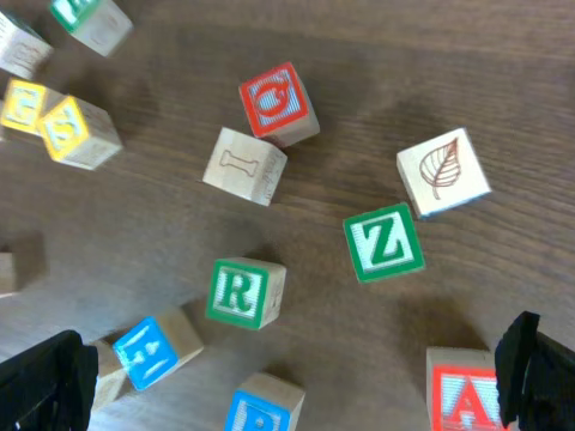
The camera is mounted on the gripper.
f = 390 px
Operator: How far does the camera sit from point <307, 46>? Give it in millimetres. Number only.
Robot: 226
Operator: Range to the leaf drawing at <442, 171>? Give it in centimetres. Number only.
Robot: 17.2
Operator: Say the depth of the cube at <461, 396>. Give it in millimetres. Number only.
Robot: 164
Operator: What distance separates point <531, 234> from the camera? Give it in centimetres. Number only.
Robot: 18.9
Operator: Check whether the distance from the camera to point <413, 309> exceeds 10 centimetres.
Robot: Yes.
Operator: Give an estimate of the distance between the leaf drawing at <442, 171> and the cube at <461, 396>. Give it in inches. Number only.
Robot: 3.8
